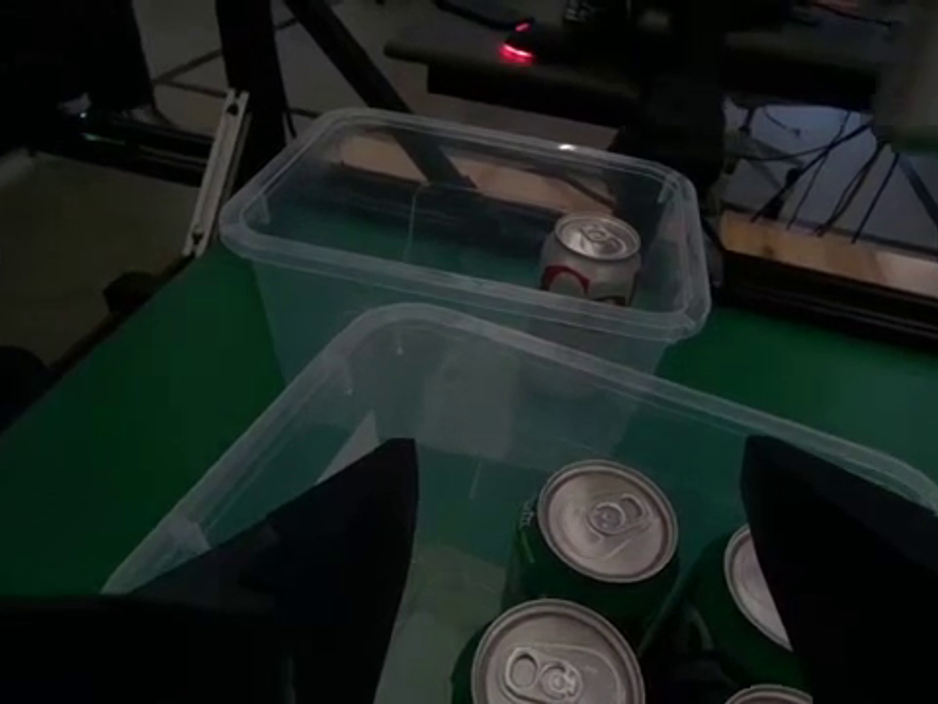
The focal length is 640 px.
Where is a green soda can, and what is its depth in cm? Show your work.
Pixel: (550, 656)
Edges: (464, 652), (632, 652)
Size in pixels = 632 - 464 = 168 px
Actual size ≈ 5.5 cm
Distance from the camera = focal length * actual size / size in pixels = 640 * 5.5 / 168 = 21.0 cm
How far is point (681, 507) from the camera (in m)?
0.294
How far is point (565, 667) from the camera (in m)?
0.202
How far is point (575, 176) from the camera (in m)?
0.468
